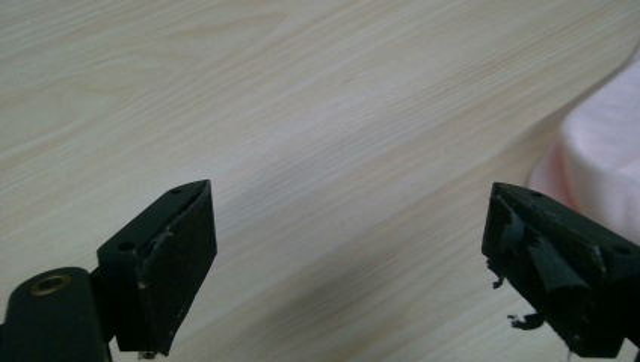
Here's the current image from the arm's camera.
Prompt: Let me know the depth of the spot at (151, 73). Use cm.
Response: Estimated at 18.1 centimetres.

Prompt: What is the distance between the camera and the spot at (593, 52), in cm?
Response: I'd say 18.0 centimetres.

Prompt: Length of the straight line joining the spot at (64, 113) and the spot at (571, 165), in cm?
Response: Best guess: 26.1 centimetres.

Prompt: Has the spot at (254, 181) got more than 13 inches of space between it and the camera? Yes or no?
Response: no

